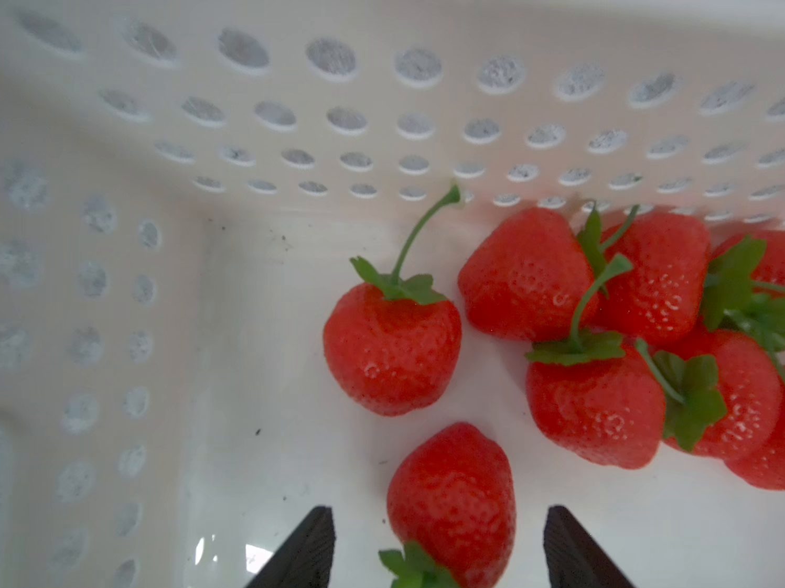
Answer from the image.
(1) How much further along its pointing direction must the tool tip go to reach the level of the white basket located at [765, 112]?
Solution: 0.02 m forward.
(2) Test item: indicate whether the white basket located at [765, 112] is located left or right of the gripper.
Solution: Confirmed: right.
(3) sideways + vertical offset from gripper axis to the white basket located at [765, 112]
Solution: Move the gripper 0.07 m right and 0.09 m up.
